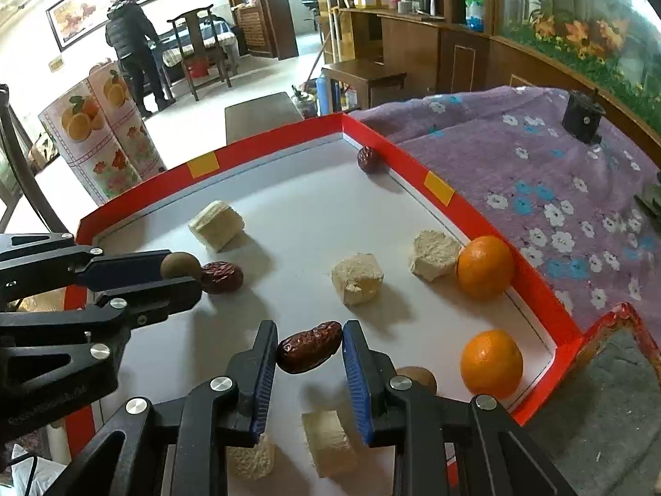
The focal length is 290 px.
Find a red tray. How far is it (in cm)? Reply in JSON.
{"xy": [409, 170], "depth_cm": 19.1}
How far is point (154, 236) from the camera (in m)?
0.201
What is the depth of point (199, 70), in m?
2.724
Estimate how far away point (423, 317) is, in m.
0.139
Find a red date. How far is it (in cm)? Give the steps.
Location: (309, 347)
Endpoints: (303, 331), (318, 367)
Apparent span = sqrt((318 - 303)^2 + (367 - 331)^2) = 39 px
Real span: about 1.6 cm
Distance from the camera = focal length * real span / apparent span = 290 * 1.6 / 39 = 11.9 cm
